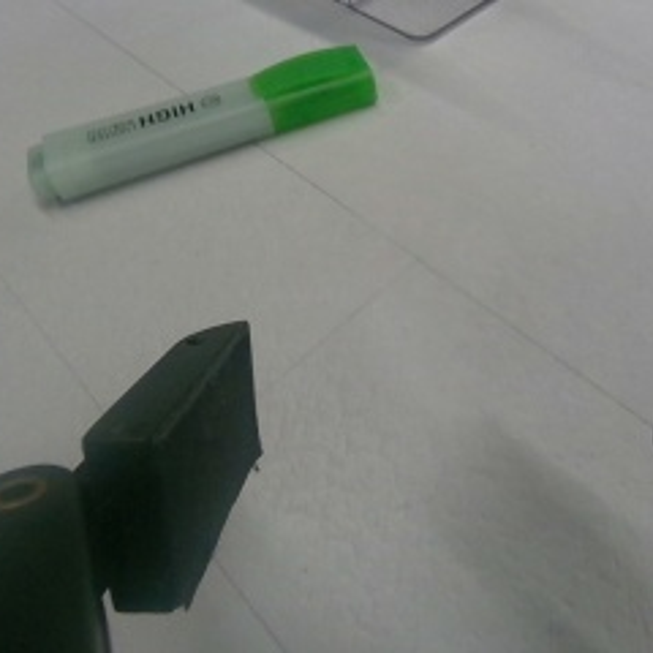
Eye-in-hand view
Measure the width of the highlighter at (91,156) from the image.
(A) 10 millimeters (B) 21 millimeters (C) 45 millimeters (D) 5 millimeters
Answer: (B)
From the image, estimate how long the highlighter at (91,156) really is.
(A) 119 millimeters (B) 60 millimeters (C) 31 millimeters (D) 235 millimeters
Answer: (A)
